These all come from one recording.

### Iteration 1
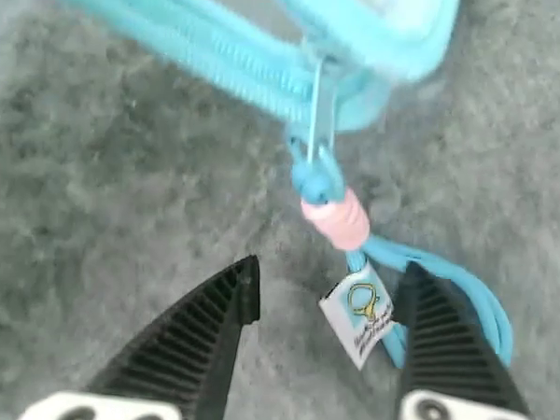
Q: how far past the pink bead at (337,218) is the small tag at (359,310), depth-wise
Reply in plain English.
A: 1.0 in.

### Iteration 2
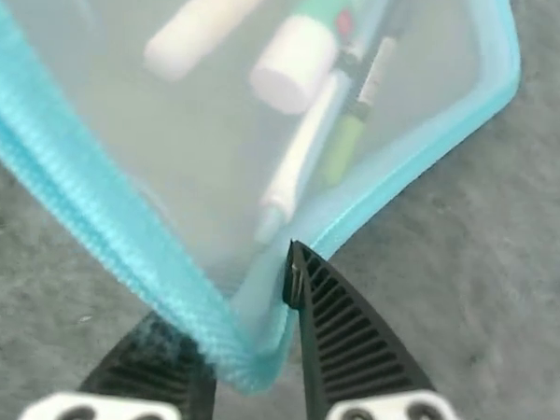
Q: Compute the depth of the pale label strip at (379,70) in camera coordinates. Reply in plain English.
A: Depth: 6.9 in.
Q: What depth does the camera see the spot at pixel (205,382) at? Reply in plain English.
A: The depth is 3.4 in.
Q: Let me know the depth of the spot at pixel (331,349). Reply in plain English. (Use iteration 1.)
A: It's about 6.4 in away.
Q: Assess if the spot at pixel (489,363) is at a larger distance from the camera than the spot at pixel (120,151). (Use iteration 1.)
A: no
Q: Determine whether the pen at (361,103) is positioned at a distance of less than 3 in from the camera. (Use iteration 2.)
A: no
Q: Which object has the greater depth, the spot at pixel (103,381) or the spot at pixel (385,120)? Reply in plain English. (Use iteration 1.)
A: That's the spot at pixel (385,120).
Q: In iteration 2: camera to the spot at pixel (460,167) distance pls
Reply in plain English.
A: Somewhere near 7.8 in.
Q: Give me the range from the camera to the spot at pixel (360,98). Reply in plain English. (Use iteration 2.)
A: I'd say 6.7 in.
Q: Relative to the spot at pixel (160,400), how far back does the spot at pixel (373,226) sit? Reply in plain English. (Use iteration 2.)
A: Something like 4.7 in.
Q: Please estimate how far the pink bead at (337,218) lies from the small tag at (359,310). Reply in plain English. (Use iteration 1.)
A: Somewhere around 1.7 in.
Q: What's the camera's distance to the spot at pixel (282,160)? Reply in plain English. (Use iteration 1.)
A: Its depth is about 6.5 in.
